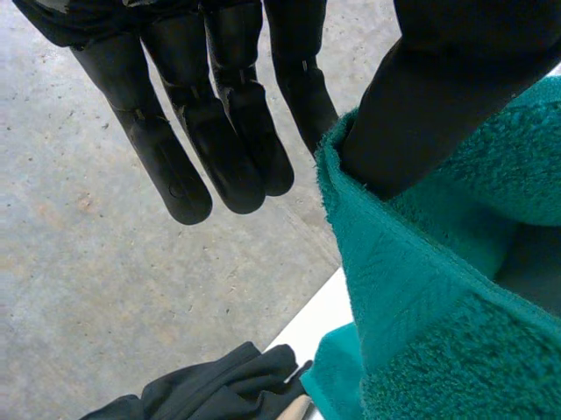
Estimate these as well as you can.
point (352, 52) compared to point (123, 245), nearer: Point (123, 245).
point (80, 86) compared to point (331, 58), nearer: Point (80, 86).
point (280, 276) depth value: 0.654m.
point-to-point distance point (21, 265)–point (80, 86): 0.323m.
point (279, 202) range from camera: 0.669m.
